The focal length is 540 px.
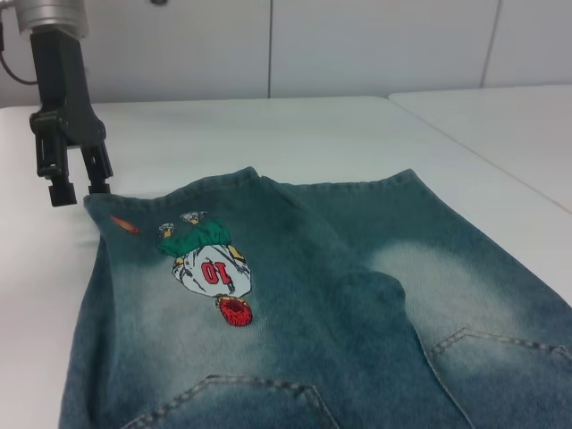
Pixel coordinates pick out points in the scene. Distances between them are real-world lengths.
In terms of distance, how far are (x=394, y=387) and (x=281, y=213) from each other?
0.217m

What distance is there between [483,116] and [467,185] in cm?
26.5

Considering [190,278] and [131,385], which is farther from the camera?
[190,278]

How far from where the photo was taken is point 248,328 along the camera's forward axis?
37.6 centimetres

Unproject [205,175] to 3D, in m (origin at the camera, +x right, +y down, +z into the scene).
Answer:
(-0.095, -0.044, 0.591)

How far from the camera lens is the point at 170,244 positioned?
459 mm

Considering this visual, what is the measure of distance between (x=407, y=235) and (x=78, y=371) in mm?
299

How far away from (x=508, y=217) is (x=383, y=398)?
0.287m

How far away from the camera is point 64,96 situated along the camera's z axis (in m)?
0.449

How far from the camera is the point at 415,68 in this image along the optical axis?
89.7 centimetres

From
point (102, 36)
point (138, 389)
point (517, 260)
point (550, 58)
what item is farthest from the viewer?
point (550, 58)

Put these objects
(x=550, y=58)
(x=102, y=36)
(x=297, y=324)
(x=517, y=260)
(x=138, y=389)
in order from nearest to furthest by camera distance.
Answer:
(x=138, y=389) → (x=297, y=324) → (x=517, y=260) → (x=102, y=36) → (x=550, y=58)

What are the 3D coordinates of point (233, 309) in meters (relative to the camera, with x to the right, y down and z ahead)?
(-0.042, 0.068, 0.392)

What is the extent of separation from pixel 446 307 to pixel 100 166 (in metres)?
0.341

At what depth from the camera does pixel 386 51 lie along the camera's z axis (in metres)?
0.868

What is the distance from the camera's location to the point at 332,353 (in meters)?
0.357

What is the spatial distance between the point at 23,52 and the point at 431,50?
61.0 cm

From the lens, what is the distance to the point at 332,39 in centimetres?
83.1

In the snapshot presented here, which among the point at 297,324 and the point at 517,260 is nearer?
the point at 297,324

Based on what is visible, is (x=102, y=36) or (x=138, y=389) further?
(x=102, y=36)

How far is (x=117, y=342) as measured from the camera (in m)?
0.354

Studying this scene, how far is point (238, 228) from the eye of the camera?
0.485m

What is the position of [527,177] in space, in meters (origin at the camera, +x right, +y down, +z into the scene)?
(0.272, -0.045, 0.629)
